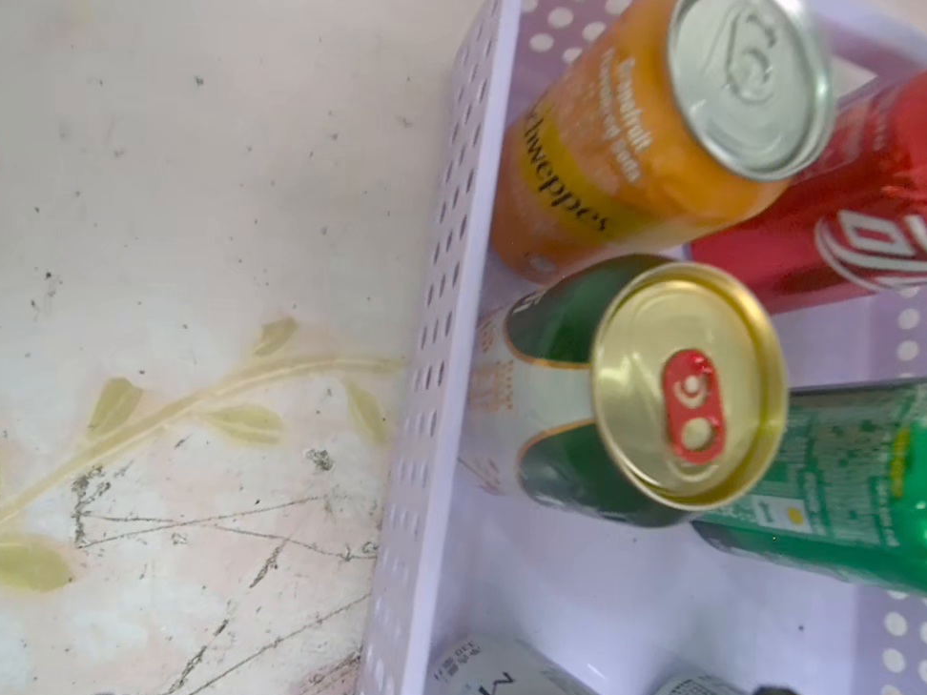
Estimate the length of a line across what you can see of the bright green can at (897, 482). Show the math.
Physical size ≈ 6.1 cm
Edges: (875, 583), (920, 379)
Apparent size = √((920 − 875)² + (583 − 379)²) = 209 px
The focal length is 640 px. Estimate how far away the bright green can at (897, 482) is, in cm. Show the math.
Distance from the camera = focal length × physical size ÷ apparent size = 640 × 6.1 ÷ 209 = 18.7 cm
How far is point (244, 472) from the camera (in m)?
0.228
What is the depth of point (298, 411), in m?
0.236
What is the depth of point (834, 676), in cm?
30.1
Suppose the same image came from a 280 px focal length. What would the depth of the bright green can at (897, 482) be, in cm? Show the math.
Distance from the camera = focal length × physical size ÷ apparent size = 280 × 6.1 ÷ 209 = 8.2 cm
